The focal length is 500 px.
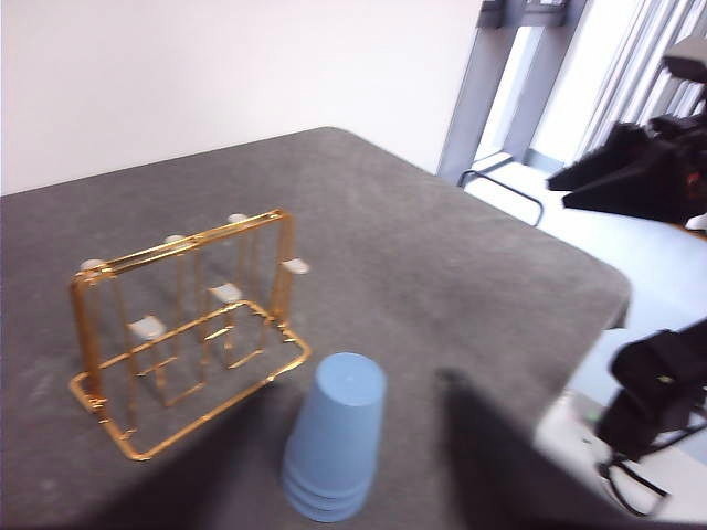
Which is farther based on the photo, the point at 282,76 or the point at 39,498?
the point at 282,76

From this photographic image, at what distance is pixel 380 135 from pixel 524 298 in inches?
36.99

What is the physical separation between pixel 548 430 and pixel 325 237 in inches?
17.92

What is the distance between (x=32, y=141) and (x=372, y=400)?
687 millimetres

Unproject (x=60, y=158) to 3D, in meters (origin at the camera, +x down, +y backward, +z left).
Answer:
(-0.174, -0.816, 0.488)

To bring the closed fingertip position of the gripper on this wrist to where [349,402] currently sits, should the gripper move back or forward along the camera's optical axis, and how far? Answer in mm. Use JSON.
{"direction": "forward", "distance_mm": 291}

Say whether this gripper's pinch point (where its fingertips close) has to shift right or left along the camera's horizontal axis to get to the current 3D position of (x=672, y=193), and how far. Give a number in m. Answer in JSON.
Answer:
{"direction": "right", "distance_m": 0.201}

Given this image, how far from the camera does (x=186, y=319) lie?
63.8cm

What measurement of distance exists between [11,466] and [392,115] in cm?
140.0

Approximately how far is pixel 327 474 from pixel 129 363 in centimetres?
27.2

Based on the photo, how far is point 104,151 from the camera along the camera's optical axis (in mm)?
873

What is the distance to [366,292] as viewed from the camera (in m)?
0.760

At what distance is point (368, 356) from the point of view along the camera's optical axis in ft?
2.131

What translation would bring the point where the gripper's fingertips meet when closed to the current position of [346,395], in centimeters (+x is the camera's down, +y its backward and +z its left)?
(7.9, -29.5, 1.4)

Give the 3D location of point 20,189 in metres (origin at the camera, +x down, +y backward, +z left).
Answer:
(-0.120, -0.790, 0.536)

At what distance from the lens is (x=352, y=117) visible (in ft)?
4.687

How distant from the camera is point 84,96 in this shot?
79.8 cm

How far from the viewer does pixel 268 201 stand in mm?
922

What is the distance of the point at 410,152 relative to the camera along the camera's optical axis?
1863 millimetres

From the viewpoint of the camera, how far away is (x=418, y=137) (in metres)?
1.850

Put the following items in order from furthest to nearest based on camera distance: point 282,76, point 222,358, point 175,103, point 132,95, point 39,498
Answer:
1. point 282,76
2. point 175,103
3. point 132,95
4. point 222,358
5. point 39,498

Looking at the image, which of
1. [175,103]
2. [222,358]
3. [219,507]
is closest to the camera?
[219,507]

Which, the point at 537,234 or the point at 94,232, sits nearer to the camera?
the point at 94,232

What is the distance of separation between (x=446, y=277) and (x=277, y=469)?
0.444 meters

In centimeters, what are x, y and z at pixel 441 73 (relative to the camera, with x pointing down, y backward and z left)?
(-66.1, -172.8, -27.2)

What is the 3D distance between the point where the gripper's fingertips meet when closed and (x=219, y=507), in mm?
43

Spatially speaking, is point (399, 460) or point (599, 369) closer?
point (399, 460)
